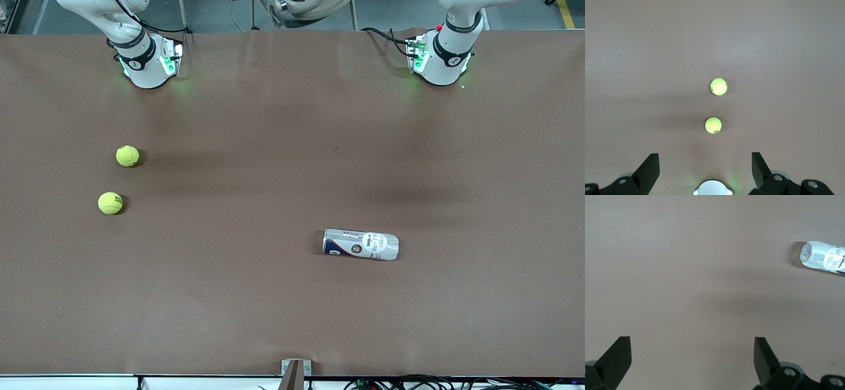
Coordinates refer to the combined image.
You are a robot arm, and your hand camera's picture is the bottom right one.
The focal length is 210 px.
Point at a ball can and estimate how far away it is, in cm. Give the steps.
Location: (839, 260)
Edge pixels: (835, 273), (840, 247)
Size in pixels = √((840 − 835)² + (273 − 247)²) = 26 px
True size ≈ 7.1 cm
Distance from the camera = focal length × true size / size in pixels = 210 × 7.1 / 26 = 57.3 cm
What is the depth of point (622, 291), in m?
0.62
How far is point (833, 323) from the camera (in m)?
0.65
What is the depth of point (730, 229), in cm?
61.1
